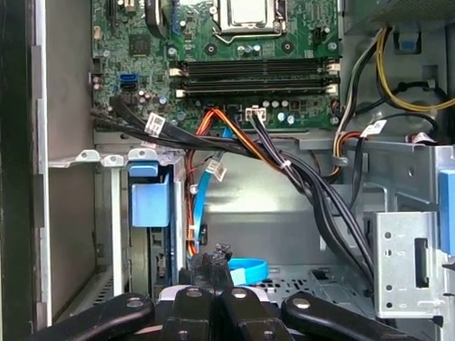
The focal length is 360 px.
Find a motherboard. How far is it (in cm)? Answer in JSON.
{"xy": [215, 15], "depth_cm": 35.4}
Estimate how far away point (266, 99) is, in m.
0.345
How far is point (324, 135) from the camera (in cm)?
35.6
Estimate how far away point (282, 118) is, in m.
0.344
